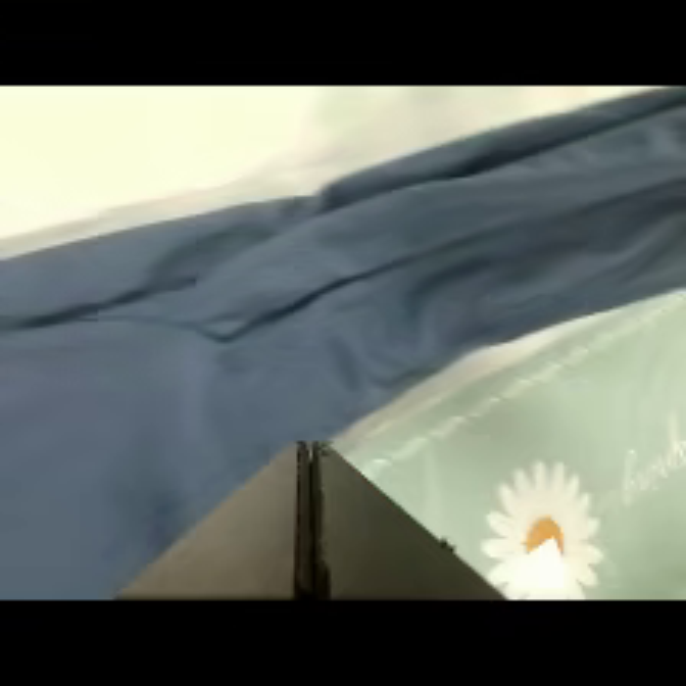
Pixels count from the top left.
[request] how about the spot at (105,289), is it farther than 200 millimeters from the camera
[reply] yes
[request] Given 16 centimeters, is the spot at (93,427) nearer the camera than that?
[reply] no
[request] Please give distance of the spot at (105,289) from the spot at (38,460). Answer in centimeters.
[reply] around 9.0 centimeters
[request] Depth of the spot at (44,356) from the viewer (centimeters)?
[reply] around 35.2 centimeters
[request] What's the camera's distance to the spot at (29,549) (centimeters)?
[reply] around 34.0 centimeters
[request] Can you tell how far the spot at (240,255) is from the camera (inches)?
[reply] around 16.3 inches
